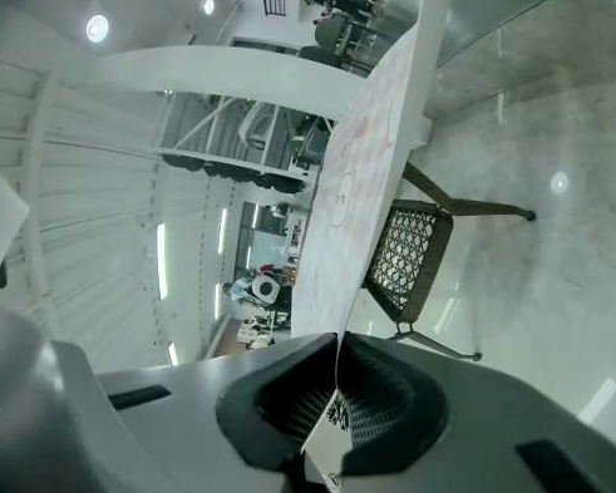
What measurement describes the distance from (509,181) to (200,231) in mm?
5238

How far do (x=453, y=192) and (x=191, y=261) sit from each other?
197.39 inches

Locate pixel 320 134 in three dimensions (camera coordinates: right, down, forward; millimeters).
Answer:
(62, -684, 1061)

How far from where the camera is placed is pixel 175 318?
3770mm

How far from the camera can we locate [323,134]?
1.065 meters

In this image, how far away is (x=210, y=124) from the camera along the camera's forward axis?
1.199 metres

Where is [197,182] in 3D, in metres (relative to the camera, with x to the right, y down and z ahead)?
(-2.403, -1.350, 3.782)

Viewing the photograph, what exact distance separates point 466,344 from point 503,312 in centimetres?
21.4

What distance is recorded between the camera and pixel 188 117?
1.371 metres

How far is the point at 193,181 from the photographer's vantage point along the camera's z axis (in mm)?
3633

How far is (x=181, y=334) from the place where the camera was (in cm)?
407.5

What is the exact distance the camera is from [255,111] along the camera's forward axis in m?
1.063

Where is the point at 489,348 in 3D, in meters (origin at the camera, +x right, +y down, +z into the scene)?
(0.635, 0.377, 0.449)

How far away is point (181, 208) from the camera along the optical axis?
135.71 inches

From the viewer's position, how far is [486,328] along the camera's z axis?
0.489 meters
